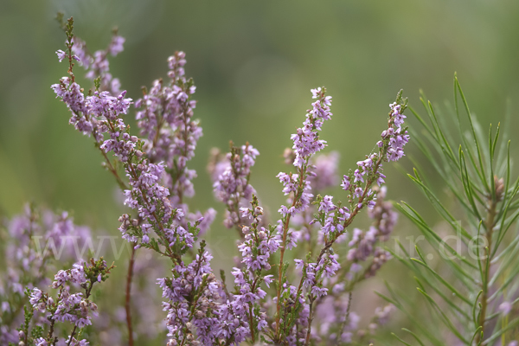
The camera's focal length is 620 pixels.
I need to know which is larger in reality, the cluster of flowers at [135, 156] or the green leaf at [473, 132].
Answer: cluster of flowers
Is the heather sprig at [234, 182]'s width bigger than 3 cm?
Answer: No
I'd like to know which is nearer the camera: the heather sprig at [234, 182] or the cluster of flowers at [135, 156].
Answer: cluster of flowers
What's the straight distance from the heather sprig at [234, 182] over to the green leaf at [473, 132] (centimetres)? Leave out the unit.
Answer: 9.6
